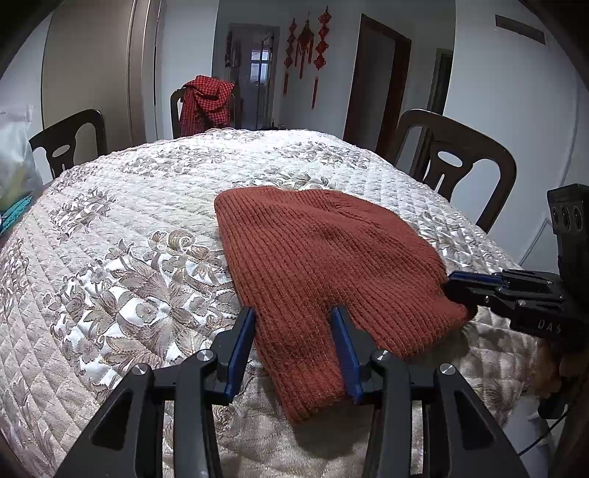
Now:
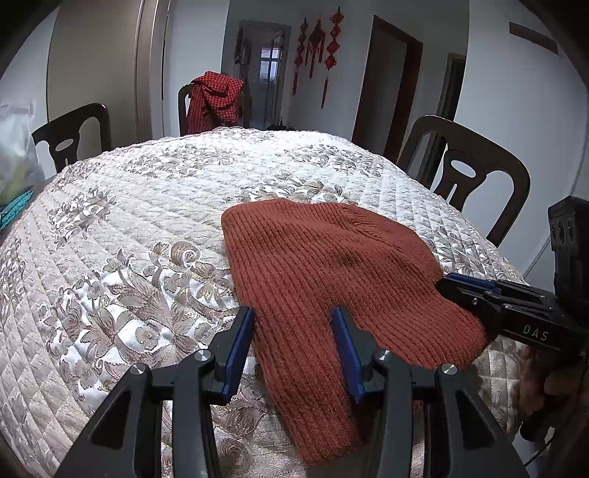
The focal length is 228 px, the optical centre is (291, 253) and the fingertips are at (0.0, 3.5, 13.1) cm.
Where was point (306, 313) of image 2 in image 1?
[290, 275]
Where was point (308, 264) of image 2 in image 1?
[292, 236]
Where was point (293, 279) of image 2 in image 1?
[279, 248]
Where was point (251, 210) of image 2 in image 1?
[241, 194]
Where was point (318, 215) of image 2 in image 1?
[303, 200]
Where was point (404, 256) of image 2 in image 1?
[383, 232]
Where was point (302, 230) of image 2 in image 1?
[287, 210]
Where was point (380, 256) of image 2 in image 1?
[359, 232]
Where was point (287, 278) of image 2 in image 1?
[274, 247]
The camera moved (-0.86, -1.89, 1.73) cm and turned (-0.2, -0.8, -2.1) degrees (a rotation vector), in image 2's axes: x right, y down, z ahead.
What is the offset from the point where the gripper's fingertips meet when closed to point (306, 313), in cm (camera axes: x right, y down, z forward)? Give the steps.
Same point in image 1: (290, 275)
Lens distortion: small
Without the rotation = (290, 275) rotated by (0.2, 0.8, 2.1) degrees = (292, 274)
Parallax in y = 274 - 313 = -39 px
Pixels from centre = 274 - 253 = 21 px
Depth = (focal length * move down - pixels from centre * move ahead) / parallax = (228 * (-1.89) - 21 * 1.73) / (-39) = (-430.92 - 36.33) / (-39) = -467.25 / (-39) = 12.0 cm
Right of the camera = (x - centre x) * depth / focal length = (306 - 291) * 12.0 / 228 = 0.8 cm
Down from the camera = (y - centre y) * depth / focal length = (313 - 253) * 12.0 / 228 = 3.2 cm
From the fingertips = (right, down, depth) - fingertips = (0.8, 3.2, 12.0) - (0.0, 3.5, 13.1) = (0.8, -0.3, -1.1) cm
Between the fingers? yes
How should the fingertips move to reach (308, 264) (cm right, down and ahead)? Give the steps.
Same point in image 1: (292, 236)
Lens distortion: small
Without the rotation = (292, 236) rotated by (0.2, 0.8, 2.1) degrees = (296, 235)
Parallax in y = 235 - 264 = -29 px
Pixels from centre = 235 - 253 = -18 px
Depth = (focal length * move down - pixels from centre * move ahead) / parallax = (228 * (-1.89) - (-18) * 1.73) / (-29) = (-430.92 - (-31.14)) / (-29) = -399.78 / (-29) = 13.8 cm
Right of the camera = (x - centre x) * depth / focal length = (308 - 291) * 13.8 / 228 = 1.0 cm
Down from the camera = (y - centre y) * depth / focal length = (264 - 253) * 13.8 / 228 = 0.7 cm
From the fingertips = (right, down, depth) - fingertips = (1.0, 0.7, 13.8) - (0.0, 3.5, 13.1) = (1.0, -2.8, 0.7) cm
Between the fingers? no
